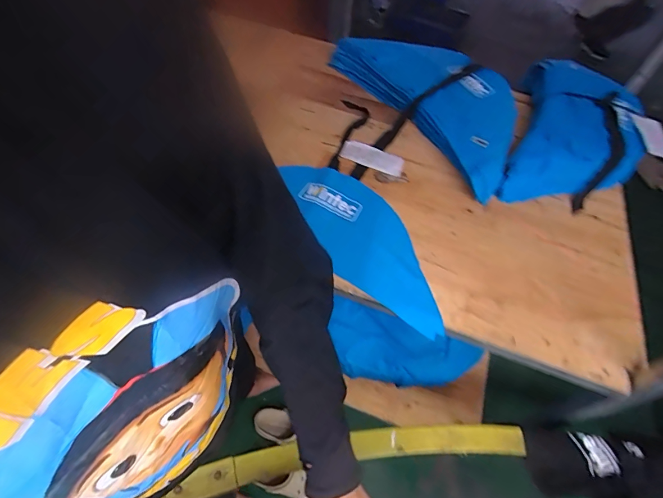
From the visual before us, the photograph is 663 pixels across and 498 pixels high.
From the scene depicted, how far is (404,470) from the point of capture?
136.6 centimetres

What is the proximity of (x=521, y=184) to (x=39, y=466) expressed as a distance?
878 millimetres

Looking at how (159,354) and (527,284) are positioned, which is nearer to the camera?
(159,354)

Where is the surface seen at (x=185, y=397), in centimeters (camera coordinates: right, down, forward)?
(-11.4, 11.6, 29.9)

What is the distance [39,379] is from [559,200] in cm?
93.4

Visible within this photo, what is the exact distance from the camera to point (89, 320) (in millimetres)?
196

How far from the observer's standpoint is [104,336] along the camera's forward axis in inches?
8.13

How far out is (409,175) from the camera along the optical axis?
87.7 centimetres

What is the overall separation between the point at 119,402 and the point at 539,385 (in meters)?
1.328

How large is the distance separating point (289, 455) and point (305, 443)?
24.4 cm

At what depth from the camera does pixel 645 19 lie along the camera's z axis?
203.8cm

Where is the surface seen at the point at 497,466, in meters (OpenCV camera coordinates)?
(0.544, 0.712, 1.266)

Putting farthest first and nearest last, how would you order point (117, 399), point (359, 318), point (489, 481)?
1. point (489, 481)
2. point (359, 318)
3. point (117, 399)

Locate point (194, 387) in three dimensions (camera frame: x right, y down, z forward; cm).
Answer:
(-10.8, 10.9, 30.2)

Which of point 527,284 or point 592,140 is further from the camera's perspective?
point 592,140

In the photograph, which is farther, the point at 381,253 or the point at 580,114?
the point at 580,114

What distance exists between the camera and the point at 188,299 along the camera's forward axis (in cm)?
24.0

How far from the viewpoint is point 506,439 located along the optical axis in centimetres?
65.9

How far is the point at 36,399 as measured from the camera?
0.198 meters

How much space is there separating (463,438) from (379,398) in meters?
0.615

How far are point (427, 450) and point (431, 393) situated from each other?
2.227ft

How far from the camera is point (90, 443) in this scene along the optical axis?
244mm

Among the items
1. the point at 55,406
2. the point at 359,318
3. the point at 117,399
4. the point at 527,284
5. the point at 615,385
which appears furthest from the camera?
the point at 359,318
